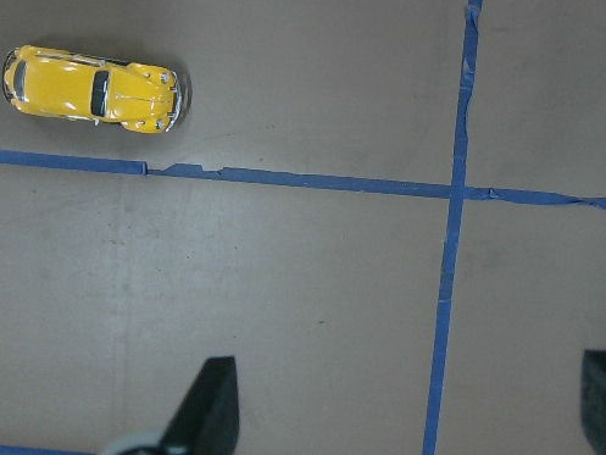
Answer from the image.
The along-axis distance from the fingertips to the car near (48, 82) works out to 22.6 centimeters.
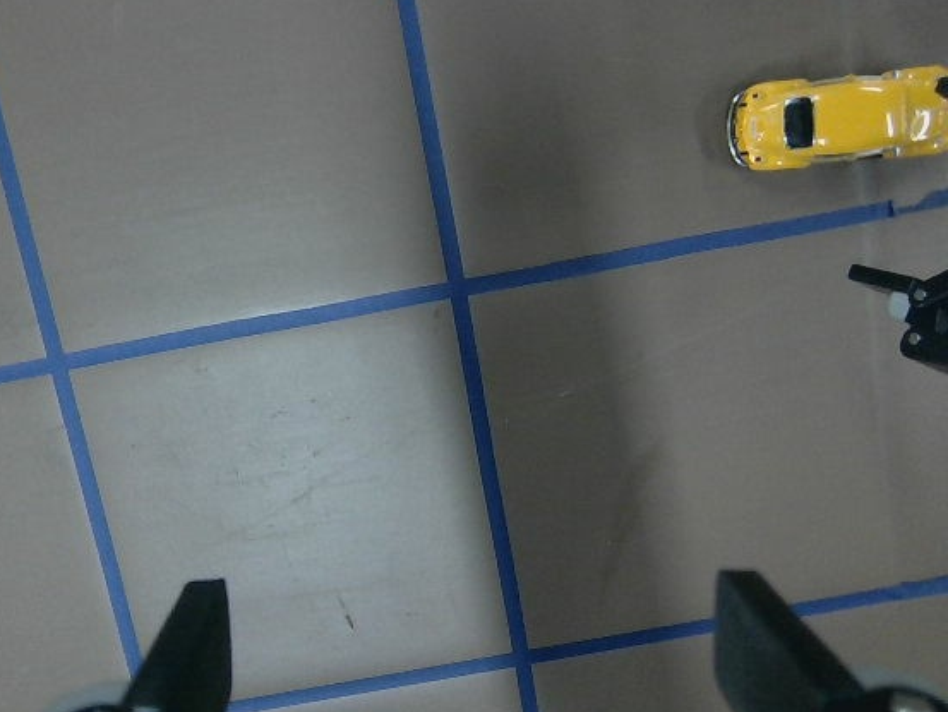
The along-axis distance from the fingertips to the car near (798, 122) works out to 27.0 centimeters.
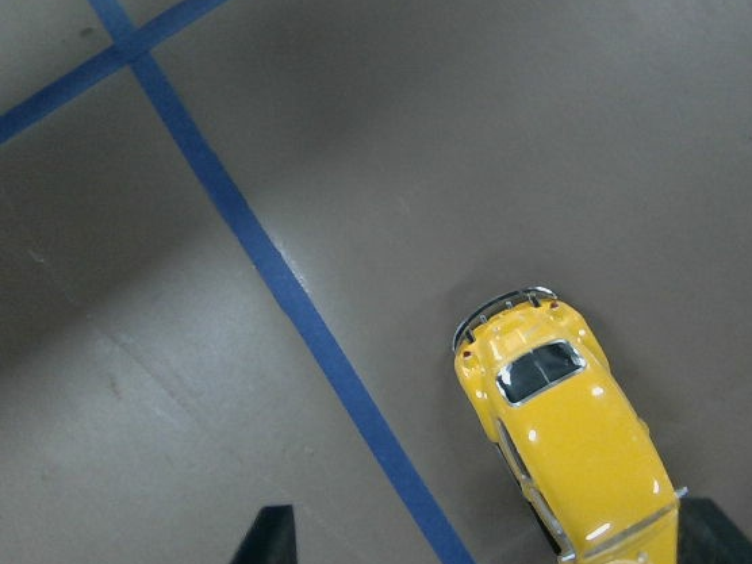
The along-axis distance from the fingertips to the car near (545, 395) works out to 3.3 centimeters.
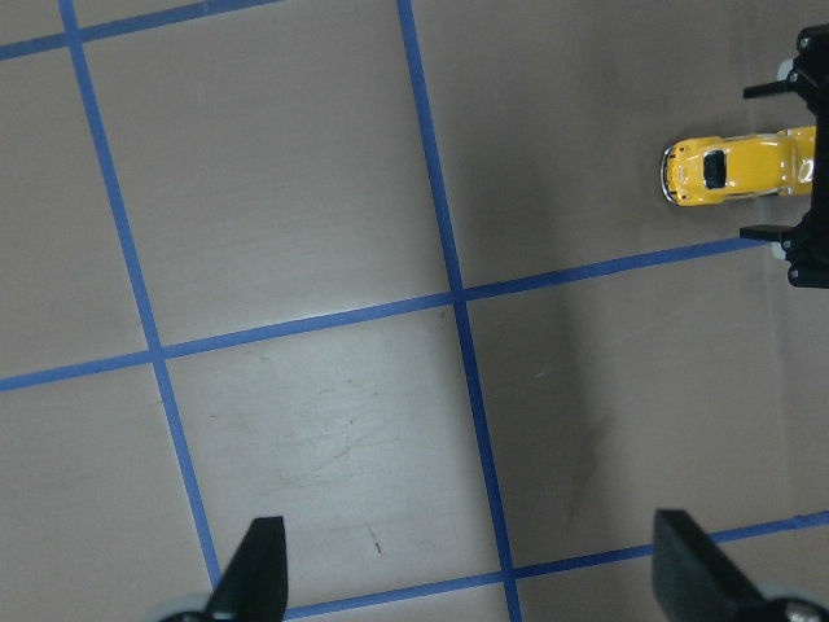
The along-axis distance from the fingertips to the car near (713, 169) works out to 27.1 centimeters.
